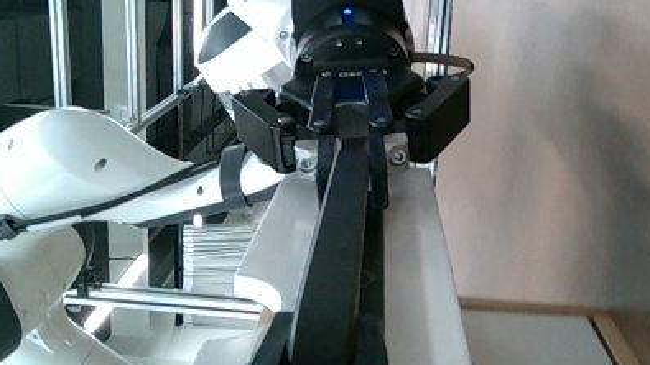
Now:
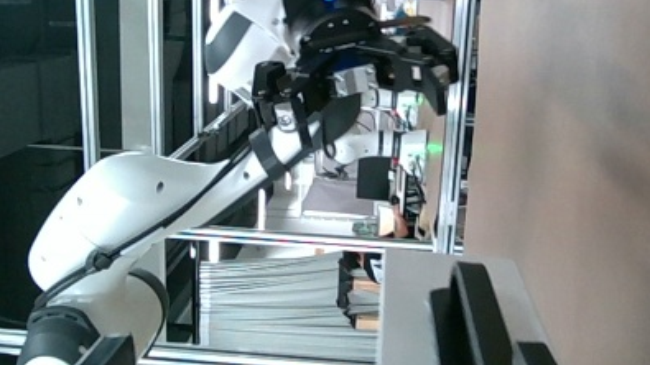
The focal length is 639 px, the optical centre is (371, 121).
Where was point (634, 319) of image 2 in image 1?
[583, 208]
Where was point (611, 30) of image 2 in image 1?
out of view
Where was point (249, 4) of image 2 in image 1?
moved
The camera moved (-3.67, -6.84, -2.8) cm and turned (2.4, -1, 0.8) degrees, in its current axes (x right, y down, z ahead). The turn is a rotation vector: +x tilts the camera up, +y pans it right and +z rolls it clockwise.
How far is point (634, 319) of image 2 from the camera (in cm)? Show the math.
In image 1: (583, 208)
Lens distortion: small
Corrected for the turn = (583, 208) rotated by (-2.4, 1, -0.8) degrees = (598, 233)
Parallax in y = 233 - 319 = -86 px
Pixels from centre = 233 - 121 = 112 px
Depth = (focal length × move down - pixels from centre × move ahead) / parallax = (639 × (-6.84) - 112 × (-2.8)) / (-86) = (-4370.76 - (-313.6)) / (-86) = -4057.16 / (-86) = 47.2 cm
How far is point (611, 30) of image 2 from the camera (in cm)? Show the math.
In image 1: out of view, so can't triangulate
Estimated depth ≈ 55.0 cm
